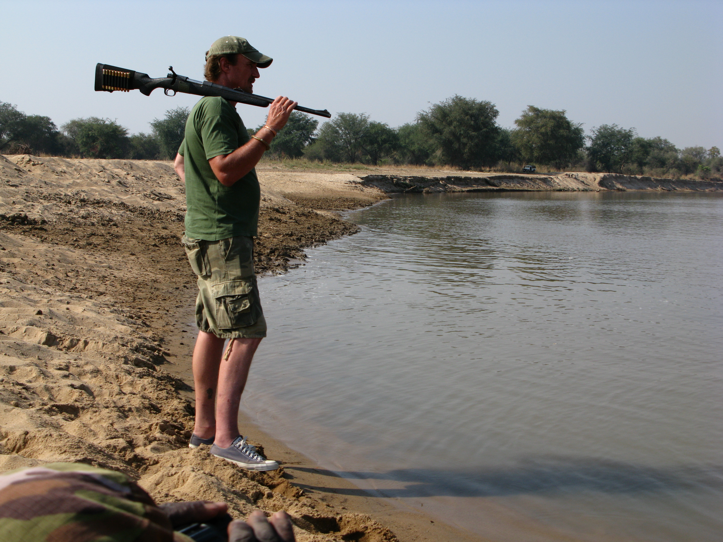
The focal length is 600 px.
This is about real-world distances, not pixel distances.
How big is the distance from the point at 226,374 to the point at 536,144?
62383mm

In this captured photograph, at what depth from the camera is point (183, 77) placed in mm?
2902

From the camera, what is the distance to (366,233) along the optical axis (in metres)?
14.1

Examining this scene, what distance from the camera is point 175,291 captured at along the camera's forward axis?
267 inches

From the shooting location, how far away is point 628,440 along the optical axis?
11.5ft

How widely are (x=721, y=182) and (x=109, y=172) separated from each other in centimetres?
7807

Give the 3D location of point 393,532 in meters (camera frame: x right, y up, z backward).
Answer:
(0.13, -1.07, -2.45)

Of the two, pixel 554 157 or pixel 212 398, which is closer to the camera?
pixel 212 398

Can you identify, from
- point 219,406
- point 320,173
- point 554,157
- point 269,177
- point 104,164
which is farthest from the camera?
point 554,157

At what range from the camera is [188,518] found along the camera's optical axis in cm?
114

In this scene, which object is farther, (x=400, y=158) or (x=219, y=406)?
(x=400, y=158)

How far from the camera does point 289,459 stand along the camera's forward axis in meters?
3.09

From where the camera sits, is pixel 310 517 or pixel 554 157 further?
pixel 554 157

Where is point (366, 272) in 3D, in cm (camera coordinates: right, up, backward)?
(7, -2, -888)

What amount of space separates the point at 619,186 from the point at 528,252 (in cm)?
5112

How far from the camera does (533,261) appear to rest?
34.9ft

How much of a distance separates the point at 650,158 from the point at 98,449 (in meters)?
80.8

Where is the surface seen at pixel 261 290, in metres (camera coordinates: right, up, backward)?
(-1.23, -0.24, -7.31)

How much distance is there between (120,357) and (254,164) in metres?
1.95

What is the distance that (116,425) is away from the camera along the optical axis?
2770 mm

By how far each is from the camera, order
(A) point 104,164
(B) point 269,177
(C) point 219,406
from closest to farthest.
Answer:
1. (C) point 219,406
2. (A) point 104,164
3. (B) point 269,177

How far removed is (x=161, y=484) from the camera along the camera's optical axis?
89.0 inches

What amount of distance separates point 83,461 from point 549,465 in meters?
2.28
